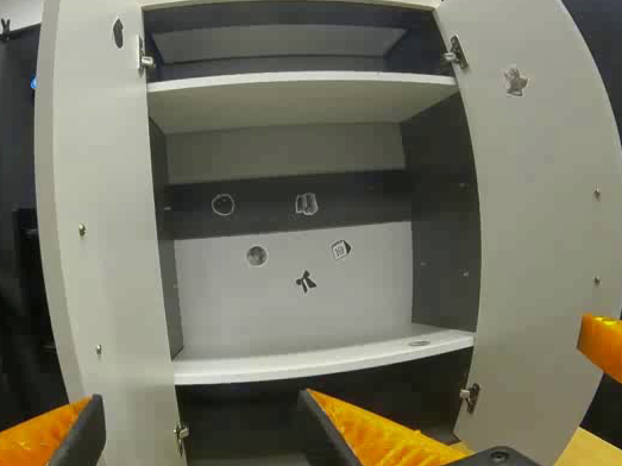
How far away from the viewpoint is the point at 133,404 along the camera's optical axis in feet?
0.916

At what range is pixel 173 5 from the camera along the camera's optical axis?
436 mm

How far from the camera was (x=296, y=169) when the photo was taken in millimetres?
713

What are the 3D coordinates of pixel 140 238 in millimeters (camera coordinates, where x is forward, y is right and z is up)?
(365, -176, -6)

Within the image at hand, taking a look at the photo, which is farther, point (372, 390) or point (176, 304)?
point (372, 390)

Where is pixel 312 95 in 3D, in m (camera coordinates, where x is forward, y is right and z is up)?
(0.568, 0.012, 0.245)

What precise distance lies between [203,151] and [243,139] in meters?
0.079

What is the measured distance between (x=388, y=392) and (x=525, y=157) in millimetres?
577

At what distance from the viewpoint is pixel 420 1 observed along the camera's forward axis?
1.710 ft

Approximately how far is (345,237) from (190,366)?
39.5 cm

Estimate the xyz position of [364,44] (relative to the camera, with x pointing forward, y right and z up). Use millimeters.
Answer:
(695, 135, 434)

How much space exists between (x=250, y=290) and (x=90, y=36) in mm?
545

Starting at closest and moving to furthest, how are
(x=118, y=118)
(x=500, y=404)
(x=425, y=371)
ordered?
1. (x=118, y=118)
2. (x=500, y=404)
3. (x=425, y=371)

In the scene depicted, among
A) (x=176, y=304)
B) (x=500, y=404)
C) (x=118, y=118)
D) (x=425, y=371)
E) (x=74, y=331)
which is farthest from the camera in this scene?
(x=425, y=371)

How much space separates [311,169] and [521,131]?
0.407 m

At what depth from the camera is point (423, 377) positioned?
0.697 m

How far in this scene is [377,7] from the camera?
1.741ft

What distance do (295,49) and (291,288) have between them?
1.753 feet

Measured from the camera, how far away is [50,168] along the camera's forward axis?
0.612 feet

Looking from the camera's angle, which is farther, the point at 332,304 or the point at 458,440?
the point at 332,304

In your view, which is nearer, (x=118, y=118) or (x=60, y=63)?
(x=60, y=63)

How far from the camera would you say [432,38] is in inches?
21.77

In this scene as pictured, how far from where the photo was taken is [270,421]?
63.0 cm
